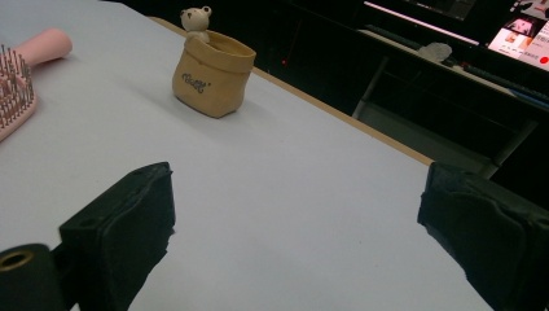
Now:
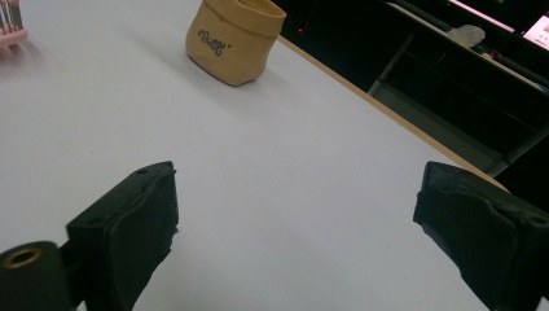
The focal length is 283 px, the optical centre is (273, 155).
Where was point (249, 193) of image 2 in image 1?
[233, 206]
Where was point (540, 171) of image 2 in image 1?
[529, 171]
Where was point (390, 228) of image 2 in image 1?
[363, 227]
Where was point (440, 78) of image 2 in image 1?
[420, 92]
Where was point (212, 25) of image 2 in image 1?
[193, 68]
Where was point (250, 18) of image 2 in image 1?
[224, 60]
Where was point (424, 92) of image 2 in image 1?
[407, 107]
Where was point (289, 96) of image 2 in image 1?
[268, 122]
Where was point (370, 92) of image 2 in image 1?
[356, 112]
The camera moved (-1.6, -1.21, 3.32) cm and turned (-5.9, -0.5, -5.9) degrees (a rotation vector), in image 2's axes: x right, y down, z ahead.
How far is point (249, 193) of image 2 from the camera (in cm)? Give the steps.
Same point in image 1: (233, 206)
Lens distortion: small
Without the rotation = (233, 206) rotated by (5.9, 0.5, 5.9) degrees = (233, 172)
Disparity in y = 172 - 193 = -21 px
Pixels from centre = 172 - 155 = 17 px
Depth = (focal length × move down - pixels from centre × move ahead) / disparity = (283 × (-1.21) - 17 × 3.32) / (-21) = (-342.43 - 56.44) / (-21) = -398.87 / (-21) = 19.0 cm
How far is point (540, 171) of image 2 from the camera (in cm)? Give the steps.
Same point in image 1: (529, 171)
Lens distortion: small
Without the rotation = (529, 171) rotated by (5.9, 0.5, 5.9) degrees = (531, 168)
Disparity in x = 531 - 540 = -9 px, too small to triangulate
Estimated depth ≈ 135.4 cm
